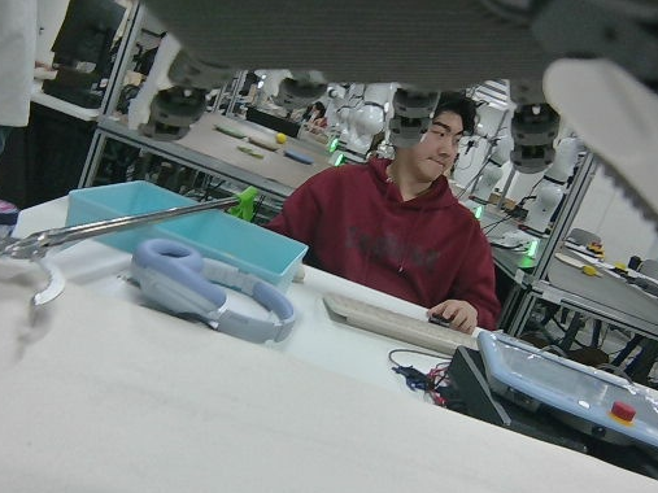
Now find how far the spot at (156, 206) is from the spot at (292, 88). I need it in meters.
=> 0.798 meters
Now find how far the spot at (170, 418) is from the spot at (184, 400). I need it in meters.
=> 0.027 meters
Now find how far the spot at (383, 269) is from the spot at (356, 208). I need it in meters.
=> 0.141 meters
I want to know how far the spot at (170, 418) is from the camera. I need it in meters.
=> 0.419 meters
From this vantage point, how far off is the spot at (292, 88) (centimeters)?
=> 19.0 centimeters
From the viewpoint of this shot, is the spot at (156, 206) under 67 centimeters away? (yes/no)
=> no
